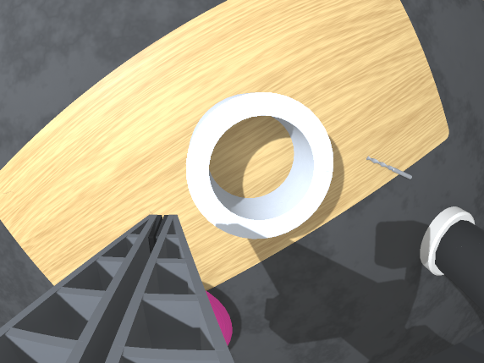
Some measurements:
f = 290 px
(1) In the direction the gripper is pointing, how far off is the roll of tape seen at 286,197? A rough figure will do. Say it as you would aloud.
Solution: eight centimetres
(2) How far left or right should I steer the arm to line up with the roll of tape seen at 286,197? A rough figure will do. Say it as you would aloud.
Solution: eight centimetres to the right
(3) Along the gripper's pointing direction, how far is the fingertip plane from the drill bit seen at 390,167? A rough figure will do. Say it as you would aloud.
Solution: eleven centimetres
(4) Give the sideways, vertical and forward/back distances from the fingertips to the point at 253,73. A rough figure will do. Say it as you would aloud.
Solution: six centimetres to the right, eight centimetres up, eleven centimetres forward
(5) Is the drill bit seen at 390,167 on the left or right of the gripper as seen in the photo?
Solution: right
